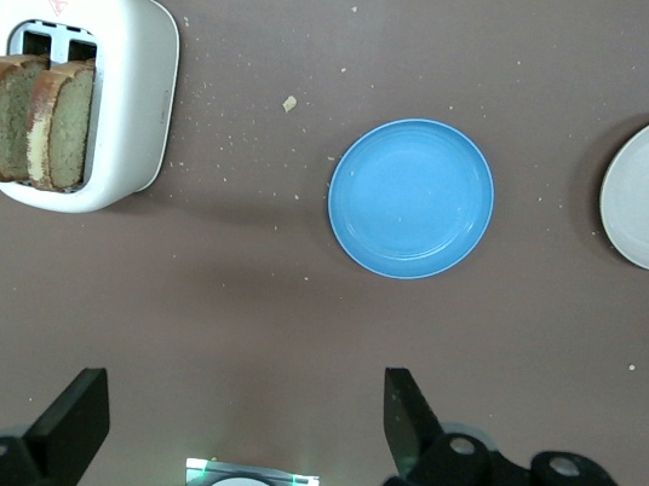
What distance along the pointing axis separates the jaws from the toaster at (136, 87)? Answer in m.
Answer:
0.288
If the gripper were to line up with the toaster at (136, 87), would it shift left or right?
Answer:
left
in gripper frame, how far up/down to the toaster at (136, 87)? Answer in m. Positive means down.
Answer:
-0.144
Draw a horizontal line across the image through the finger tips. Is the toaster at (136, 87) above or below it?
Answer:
above
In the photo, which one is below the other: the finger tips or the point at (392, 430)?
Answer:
the point at (392, 430)
